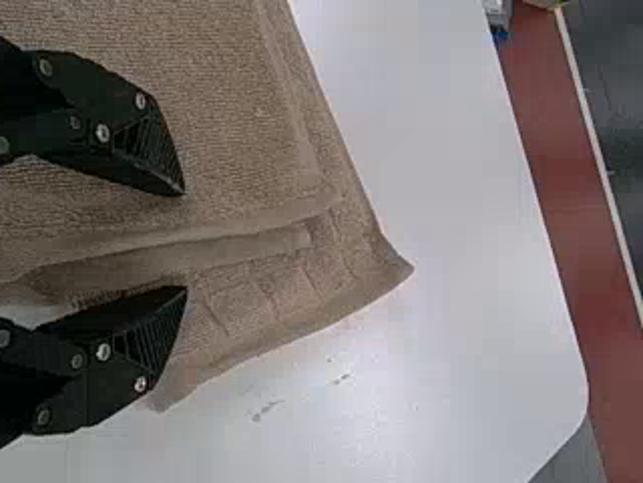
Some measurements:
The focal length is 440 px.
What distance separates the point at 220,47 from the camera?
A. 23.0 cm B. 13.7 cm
A.
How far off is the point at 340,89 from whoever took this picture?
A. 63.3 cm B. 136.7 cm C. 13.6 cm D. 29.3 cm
D.
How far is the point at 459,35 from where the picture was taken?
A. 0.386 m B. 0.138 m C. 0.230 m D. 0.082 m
A.
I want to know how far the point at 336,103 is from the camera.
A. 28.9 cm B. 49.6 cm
A.
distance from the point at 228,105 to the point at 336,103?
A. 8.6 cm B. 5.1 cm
A.
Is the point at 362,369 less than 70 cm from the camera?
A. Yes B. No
A.
